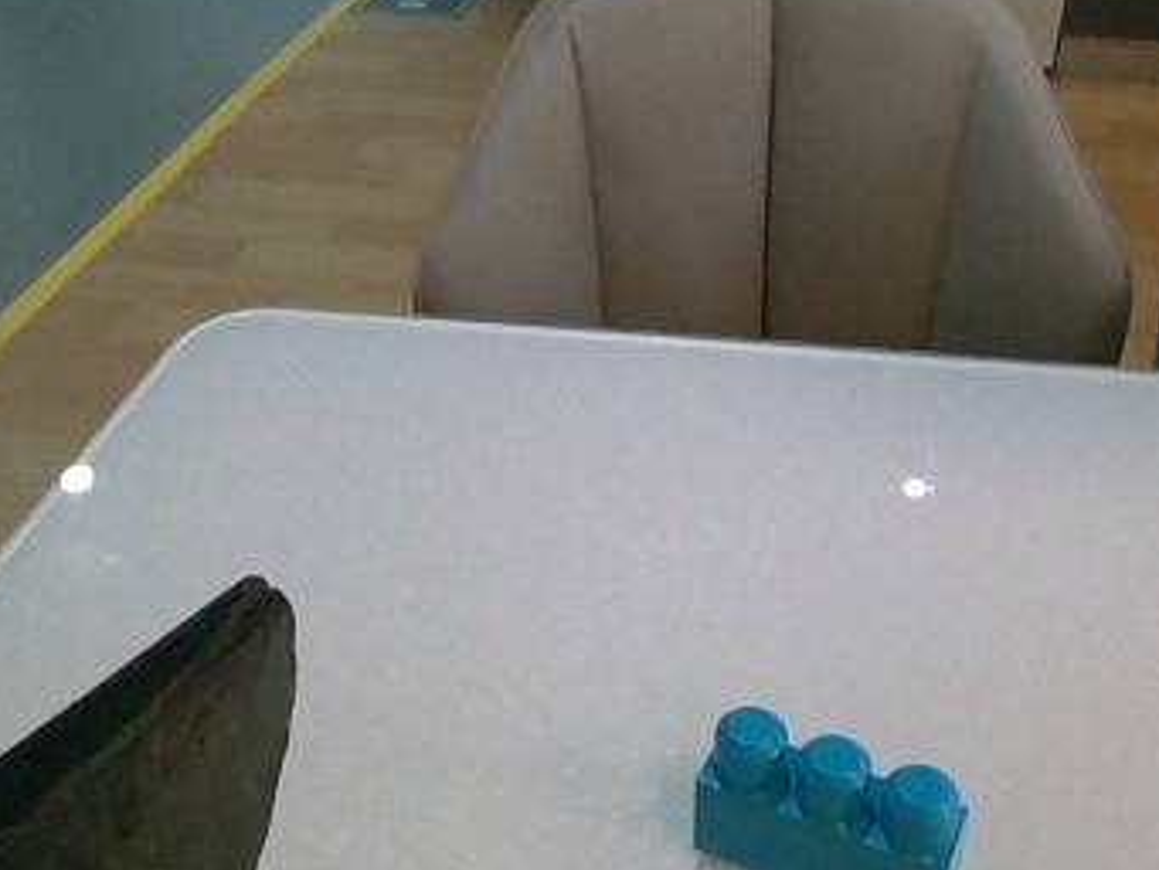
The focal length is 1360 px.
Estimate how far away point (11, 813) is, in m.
0.072
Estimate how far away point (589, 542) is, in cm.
68.0
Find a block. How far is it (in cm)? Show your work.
Pixel: (800, 817)
Edge pixels: (705, 766), (953, 861)
Apparent size = sqrt((953 - 705)^2 + (861 - 766)^2) = 266 px
Real size ≈ 9.1 cm
Depth = focal length * real size / apparent size = 1360 * 9.1 / 266 = 46.5 cm
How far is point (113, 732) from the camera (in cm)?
8.0
